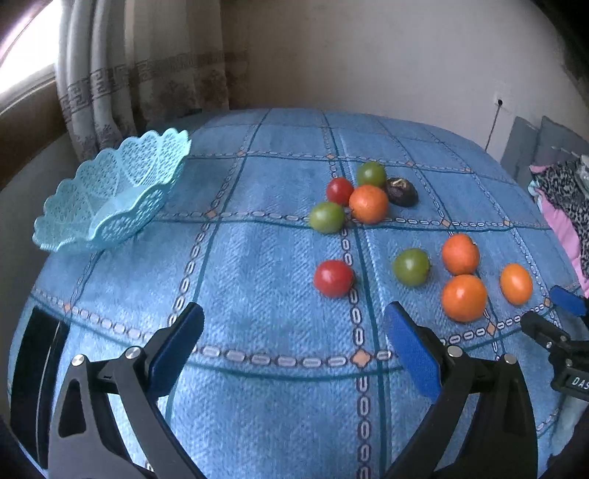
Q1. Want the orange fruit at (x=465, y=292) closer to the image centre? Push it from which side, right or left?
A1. Right

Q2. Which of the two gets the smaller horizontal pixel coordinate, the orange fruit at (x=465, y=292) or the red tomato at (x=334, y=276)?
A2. The red tomato

